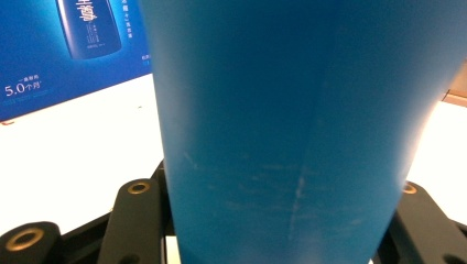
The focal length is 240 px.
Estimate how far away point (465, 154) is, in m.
0.237
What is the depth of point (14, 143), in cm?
23.1
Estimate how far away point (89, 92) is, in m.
0.322
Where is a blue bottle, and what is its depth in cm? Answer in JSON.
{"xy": [86, 14], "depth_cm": 28.4}
